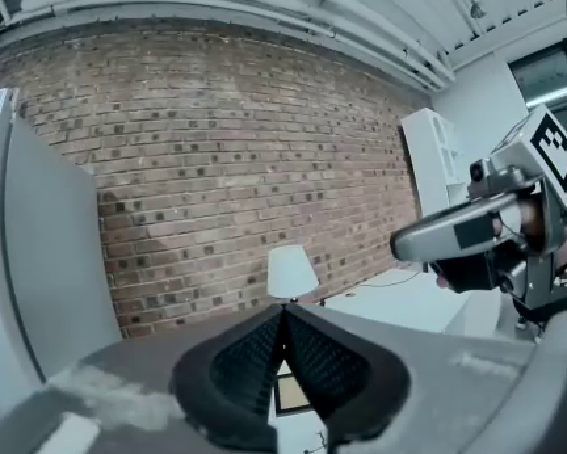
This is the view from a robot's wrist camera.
How far apart are the surface at (219, 307) and the surface at (372, 99) in real space, point to point? A rough figure will do. Reply in plain English. Answer: The distance of the surface at (219, 307) from the surface at (372, 99) is about 1802 millimeters.
What margin of depth does the surface at (410, 205) have over the surface at (339, 260)? A rough figure will do. Reply in plain English. Answer: The range offset of the surface at (410, 205) beyond the surface at (339, 260) is 347 millimeters.
Looking at this photo, is the surface at (372, 99) or the surface at (219, 307) farther from where the picture was taken? Reply in plain English. Answer: Out of the surface at (372, 99) and the surface at (219, 307), the one further from the camera is the surface at (372, 99).
If I'm looking through this camera, how far away is the surface at (112, 319)? A rough figure will do. Reply in plain English. Answer: The distance from the camera to the surface at (112, 319) is 561 millimeters.
More than 400 millimeters between the camera and the surface at (183, 184)? Answer: Yes.
Camera distance of the surface at (289, 129)? A rough figure will do. Reply in plain English. Answer: Relative to the camera, the surface at (289, 129) sits at a depth of 1007 millimeters.
